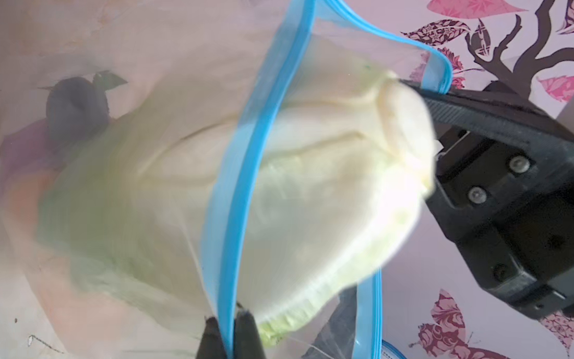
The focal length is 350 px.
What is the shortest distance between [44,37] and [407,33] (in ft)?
1.875

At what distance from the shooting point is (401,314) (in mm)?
790

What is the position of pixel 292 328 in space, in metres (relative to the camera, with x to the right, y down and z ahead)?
(0.001, 0.043, 0.118)

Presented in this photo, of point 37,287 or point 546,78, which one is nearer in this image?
point 37,287

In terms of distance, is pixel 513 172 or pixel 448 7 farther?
pixel 448 7

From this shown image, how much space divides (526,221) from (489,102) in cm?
5.4

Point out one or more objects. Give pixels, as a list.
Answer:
- dark vegetable (78, 107)

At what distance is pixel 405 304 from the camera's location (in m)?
0.780

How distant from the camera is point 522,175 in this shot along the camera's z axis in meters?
0.175

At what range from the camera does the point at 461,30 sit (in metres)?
0.602

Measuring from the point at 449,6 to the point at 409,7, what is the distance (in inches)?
2.32

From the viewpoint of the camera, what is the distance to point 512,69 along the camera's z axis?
58.9 centimetres

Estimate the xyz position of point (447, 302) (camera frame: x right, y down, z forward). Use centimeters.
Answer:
(28.7, 20.6, 73.9)

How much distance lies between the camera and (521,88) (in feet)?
1.938

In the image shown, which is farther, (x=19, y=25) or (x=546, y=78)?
(x=546, y=78)

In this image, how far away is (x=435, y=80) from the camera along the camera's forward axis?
0.558 feet

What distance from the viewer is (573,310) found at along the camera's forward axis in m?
0.236

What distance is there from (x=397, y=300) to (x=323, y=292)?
727mm
